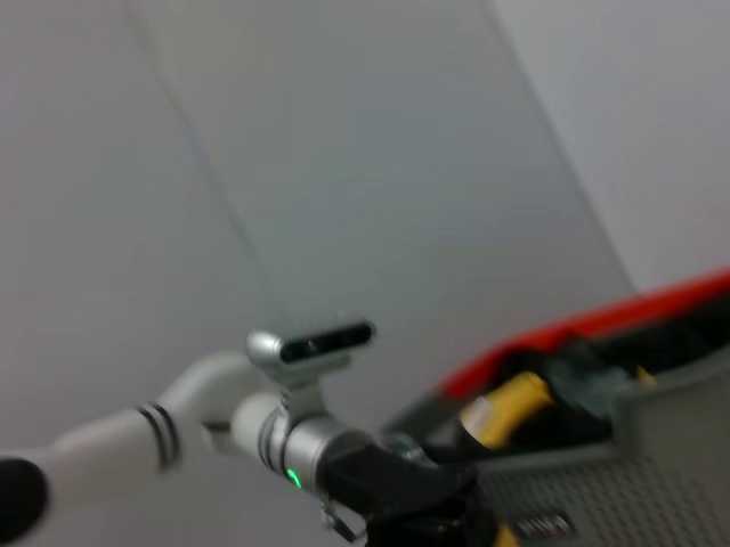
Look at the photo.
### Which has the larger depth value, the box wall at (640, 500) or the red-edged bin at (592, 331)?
the red-edged bin

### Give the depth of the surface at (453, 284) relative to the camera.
approx. 31.7 inches

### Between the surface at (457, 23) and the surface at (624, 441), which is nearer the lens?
the surface at (624, 441)

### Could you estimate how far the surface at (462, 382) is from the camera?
approx. 29.5 inches

